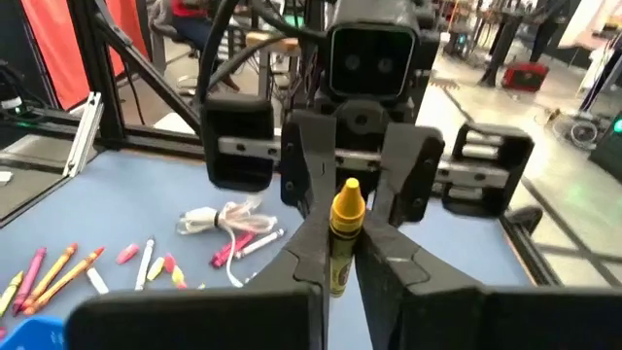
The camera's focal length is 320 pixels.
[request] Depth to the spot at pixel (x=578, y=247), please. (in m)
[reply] 1.786 m, roughly.
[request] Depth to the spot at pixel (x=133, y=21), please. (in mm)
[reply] Approximately 2314 mm.
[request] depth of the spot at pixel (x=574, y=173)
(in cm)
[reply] I'd say 256.5 cm.
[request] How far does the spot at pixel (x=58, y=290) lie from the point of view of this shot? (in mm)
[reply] Looks like 342 mm.
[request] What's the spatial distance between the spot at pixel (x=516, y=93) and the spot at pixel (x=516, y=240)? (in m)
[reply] Somewhere around 4.244 m.
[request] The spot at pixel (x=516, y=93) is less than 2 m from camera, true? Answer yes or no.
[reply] no
